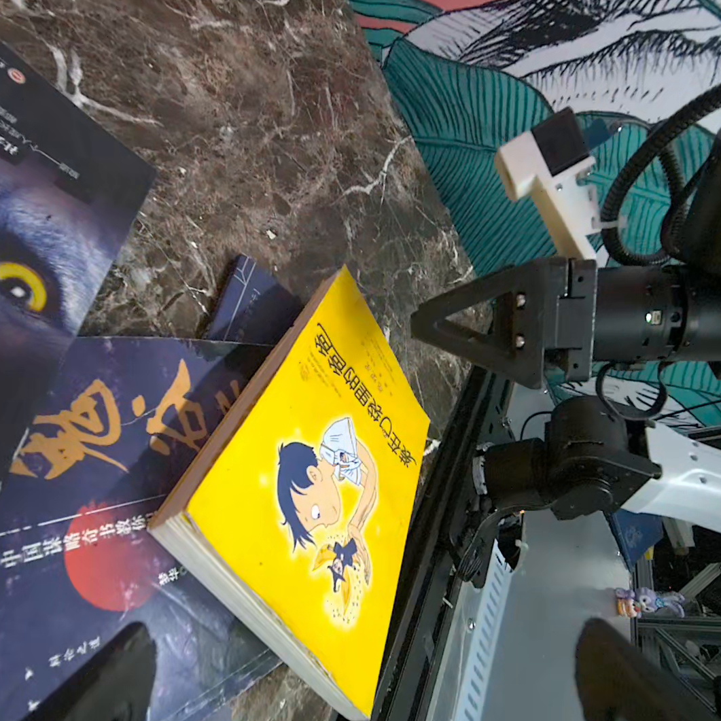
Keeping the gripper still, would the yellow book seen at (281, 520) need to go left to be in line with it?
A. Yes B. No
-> B.
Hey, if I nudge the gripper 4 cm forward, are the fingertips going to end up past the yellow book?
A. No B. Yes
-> A.
